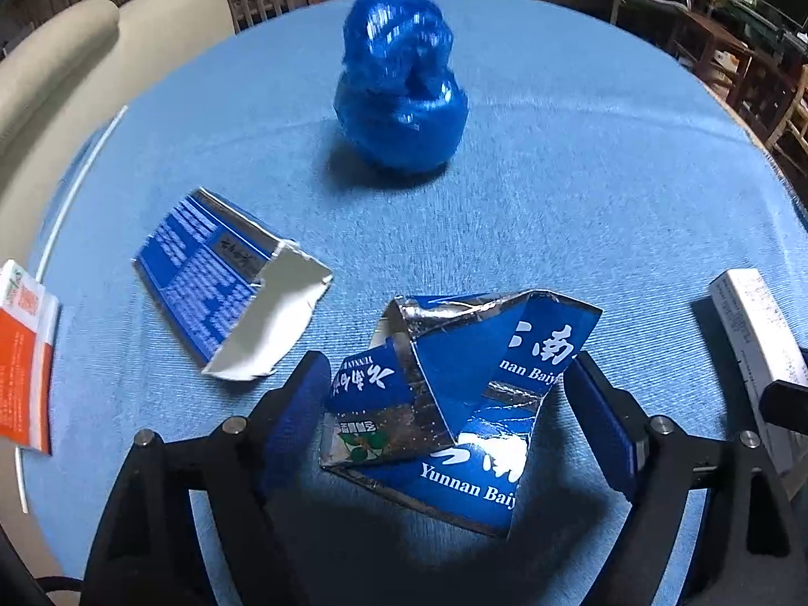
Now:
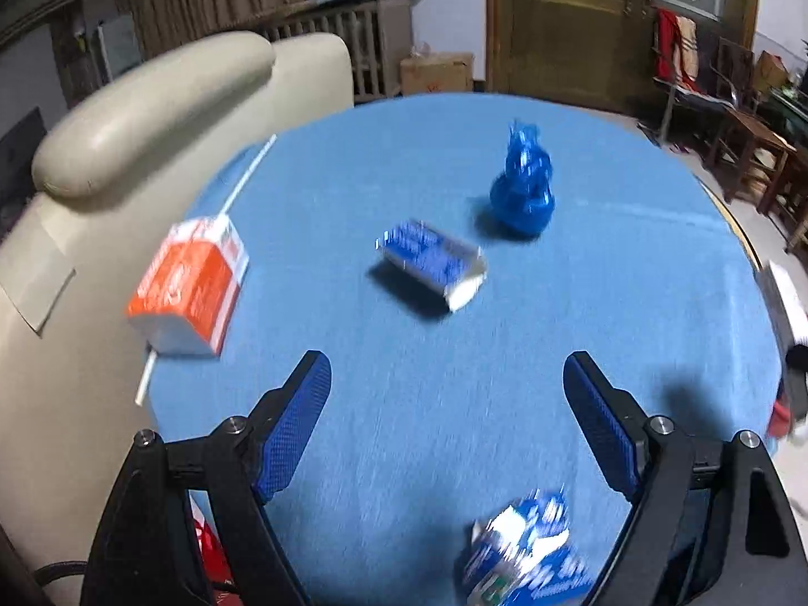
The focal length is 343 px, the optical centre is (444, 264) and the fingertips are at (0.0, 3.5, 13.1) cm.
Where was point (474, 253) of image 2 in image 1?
[264, 255]
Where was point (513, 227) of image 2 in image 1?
[382, 161]
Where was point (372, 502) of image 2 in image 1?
out of view
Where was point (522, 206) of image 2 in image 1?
[392, 113]
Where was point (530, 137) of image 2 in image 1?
out of view
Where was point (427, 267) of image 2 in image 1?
[187, 299]
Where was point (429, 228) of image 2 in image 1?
[212, 206]
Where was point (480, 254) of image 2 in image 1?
[285, 249]
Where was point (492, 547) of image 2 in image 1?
out of view
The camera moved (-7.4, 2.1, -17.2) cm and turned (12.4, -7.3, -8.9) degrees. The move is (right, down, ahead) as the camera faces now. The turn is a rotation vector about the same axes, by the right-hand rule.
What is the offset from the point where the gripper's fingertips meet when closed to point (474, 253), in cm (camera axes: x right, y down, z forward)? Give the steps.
Same point in image 1: (264, 255)
Lens distortion: significant, but it mostly cancels in the depth
Corrected for the turn = (264, 255) rotated by (-12.4, 7.3, 8.9) degrees = (313, 305)
Disparity in x = 313 − 474 = -161 px
Pixels from centre = 313 − 444 = -131 px
Depth = (focal length × move right − pixels from centre × move ahead) / disparity = (343 × (-7.4) − (-131) × (-17.2)) / (-161) = (-2538.2 − 2253.2) / (-161) = -4791.4 / (-161) = 29.8 cm
Right of the camera = (x − centre x) × depth / focal length = (474 − 444) × 29.8 / 343 = 2.6 cm
Down from the camera = (y − centre y) × depth / focal length = (253 − 264) × 29.8 / 343 = -1.0 cm
From the fingertips = (right, down, depth) − fingertips = (2.6, -1.0, 29.8) − (0.0, 3.5, 13.1) = (2.6, -4.5, 16.7) cm
Between the fingers? no
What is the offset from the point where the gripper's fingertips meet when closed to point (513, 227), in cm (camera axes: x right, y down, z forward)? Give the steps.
Same point in image 1: (382, 161)
Lens distortion: small
Corrected for the turn = (382, 161) rotated by (-12.4, 7.3, 8.9) degrees = (438, 234)
Disparity in x = 438 − 513 = -75 px
Pixels from centre = 438 − 444 = -6 px
Depth = (focal length × move right − pixels from centre × move ahead) / disparity = (343 × (-7.4) − (-6) × (-17.2)) / (-75) = (-2538.2 − 103.2) / (-75) = -2641.4 / (-75) = 35.2 cm
Right of the camera = (x − centre x) × depth / focal length = (513 − 444) × 35.2 / 343 = 7.1 cm
Down from the camera = (y − centre y) × depth / focal length = (227 − 264) × 35.2 / 343 = -3.8 cm
From the fingertips = (right, down, depth) − fingertips = (7.1, -3.8, 35.2) − (0.0, 3.5, 13.1) = (7.1, -7.3, 22.1) cm
Between the fingers? no
